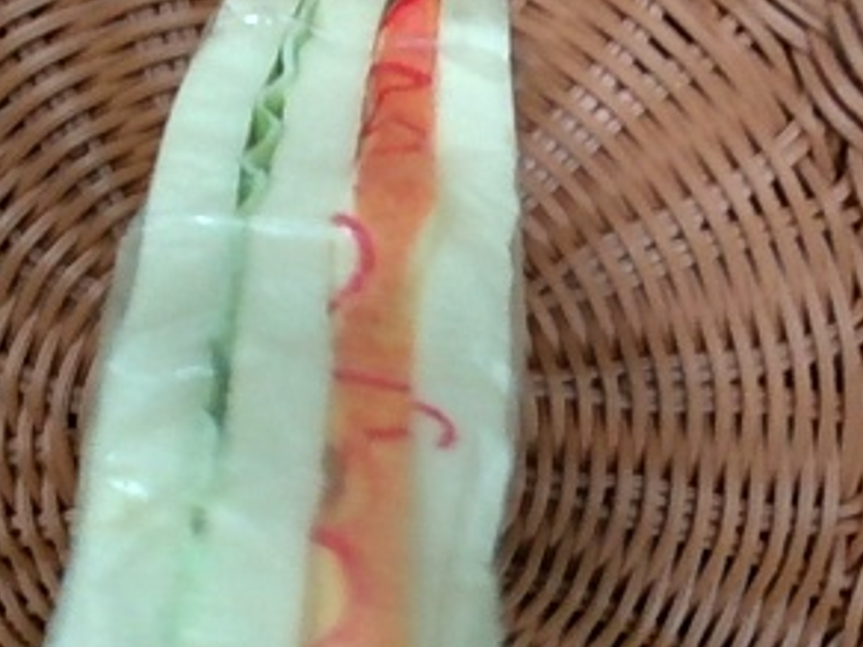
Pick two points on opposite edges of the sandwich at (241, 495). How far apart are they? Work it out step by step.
True span: about 4.8 cm
Endpoints: (82, 491), (505, 504)
Apparent span = sqrt((505 - 82)^2 + (504 - 491)^2) = 423 px
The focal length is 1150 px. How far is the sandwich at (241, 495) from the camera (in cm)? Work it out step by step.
Depth = focal length * true span / apparent span = 1150 * 4.8 / 423 = 13.0 cm
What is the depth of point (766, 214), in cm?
20.3
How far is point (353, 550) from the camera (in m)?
0.122
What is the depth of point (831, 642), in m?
0.217
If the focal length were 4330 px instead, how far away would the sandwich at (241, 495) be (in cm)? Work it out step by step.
Depth = focal length * true span / apparent span = 4330 * 4.8 / 423 = 49.1 cm
